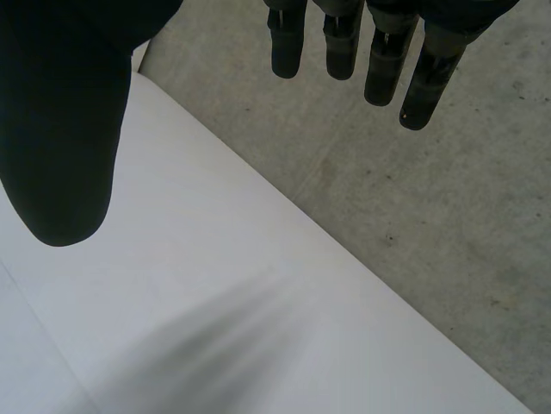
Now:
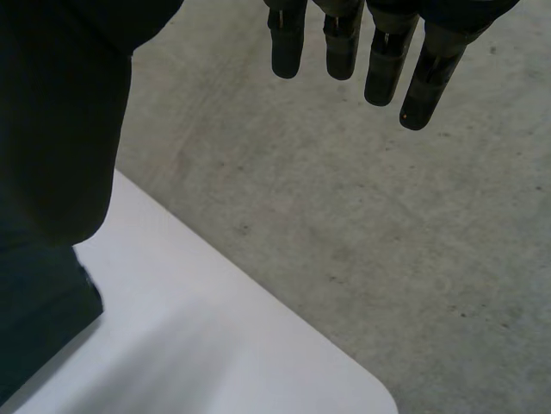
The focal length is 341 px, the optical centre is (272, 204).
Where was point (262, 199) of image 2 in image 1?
[411, 210]
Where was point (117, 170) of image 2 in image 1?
[264, 178]
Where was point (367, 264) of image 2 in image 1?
[544, 291]
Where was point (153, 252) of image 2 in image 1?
[303, 258]
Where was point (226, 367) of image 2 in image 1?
[385, 386]
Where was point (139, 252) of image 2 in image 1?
[291, 257]
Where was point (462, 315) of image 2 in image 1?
out of view
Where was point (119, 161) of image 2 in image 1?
[265, 169]
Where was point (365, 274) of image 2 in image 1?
[541, 303]
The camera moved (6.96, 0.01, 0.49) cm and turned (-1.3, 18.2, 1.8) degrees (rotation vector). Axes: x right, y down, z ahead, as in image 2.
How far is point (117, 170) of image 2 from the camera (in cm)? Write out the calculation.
Same point in image 1: (264, 178)
Lens distortion: small
Without the rotation = (264, 178) rotated by (1.3, -18.2, -1.8) degrees = (150, 170)
Disparity in x = 150 - 117 = 33 px
Pixels from centre = 150 - 272 = -122 px
Depth = (focal length * move right - pixels from centre * move ahead) / disparity = (341 * 6.96 - (-122) * 0.49) / 33 = (2373.36 - (-59.78)) / 33 = 2433.14 / 33 = 73.7 cm
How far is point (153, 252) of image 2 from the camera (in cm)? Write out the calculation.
Same point in image 1: (303, 258)
Lens distortion: small
Without the rotation = (303, 258) rotated by (1.3, -18.2, -1.8) degrees = (195, 252)
Disparity in x = 195 - 153 = 42 px
Pixels from centre = 195 - 272 = -77 px
Depth = (focal length * move right - pixels from centre * move ahead) / disparity = (341 * 6.96 - (-77) * 0.49) / 42 = (2373.36 - (-37.73)) / 42 = 2411.09 / 42 = 57.4 cm
